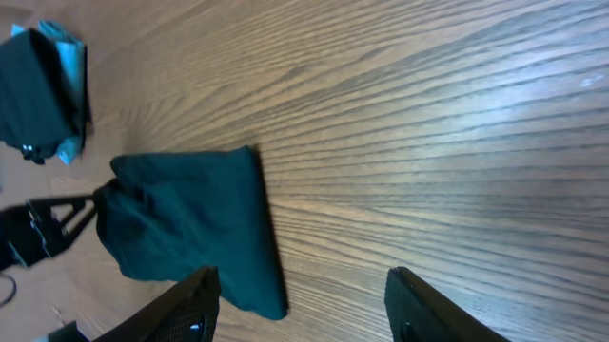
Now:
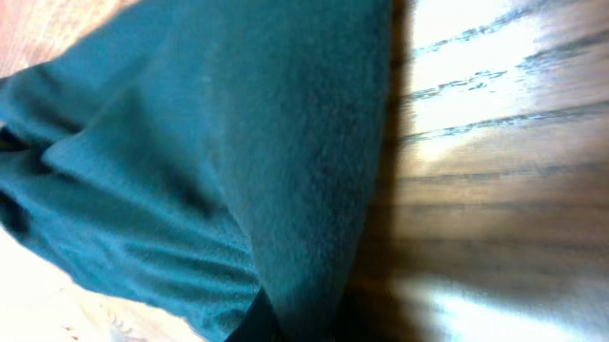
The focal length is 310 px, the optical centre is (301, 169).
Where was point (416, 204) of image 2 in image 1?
[558, 179]
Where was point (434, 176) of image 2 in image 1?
[572, 166]
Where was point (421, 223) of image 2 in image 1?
[558, 189]
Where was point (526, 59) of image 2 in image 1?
out of view
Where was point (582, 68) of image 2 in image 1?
out of view
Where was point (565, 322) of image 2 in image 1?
out of view
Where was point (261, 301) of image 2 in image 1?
on the gripper
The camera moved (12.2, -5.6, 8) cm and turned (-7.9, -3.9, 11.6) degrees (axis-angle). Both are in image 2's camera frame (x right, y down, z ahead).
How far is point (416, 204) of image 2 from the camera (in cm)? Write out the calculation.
Match in image 1: (558, 179)
Lens distortion: small
With the camera's turn undone = (558, 179) rotated by (7.9, 3.9, -11.6) degrees = (593, 77)
Shift in x = 593 - 416 = 177 px
Pixels from centre = 593 - 301 = 292 px
Depth = (focal length * move right - pixels from centre * move ahead) / shift = (310 * 12.2 - 292 * 8) / 177 = (3782 - 2336) / 177 = 1446 / 177 = 8.2 cm
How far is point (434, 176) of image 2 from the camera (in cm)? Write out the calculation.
Match in image 1: (572, 166)
Lens distortion: small
With the camera's turn undone = (572, 166) rotated by (7.9, 3.9, -11.6) degrees = (608, 59)
Shift in x = 608 - 434 = 174 px
Pixels from centre = 608 - 301 = 307 px
Depth = (focal length * move right - pixels from centre * move ahead) / shift = (310 * 12.2 - 307 * 8) / 174 = (3782 - 2456) / 174 = 1326 / 174 = 7.6 cm
